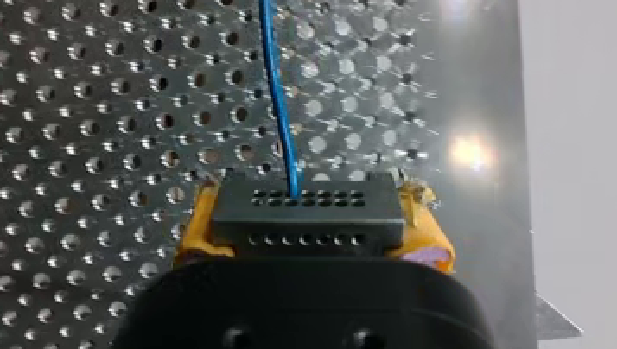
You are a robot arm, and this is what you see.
How far is the spot at <260, 234> from me, looking through this camera?

Close to 113 millimetres.

What's the depth of the desk located at <69, 90> in this frame?

It's about 281 millimetres away.

Estimate, in the real 3D scene, the distance from the desk located at <69, 90> to the spot at <204, 87>.

About 72 millimetres, straight-line.

Give the 3D distance separating the spot at <0, 220> and the spot at <159, 107>.

Looks like 108 millimetres.

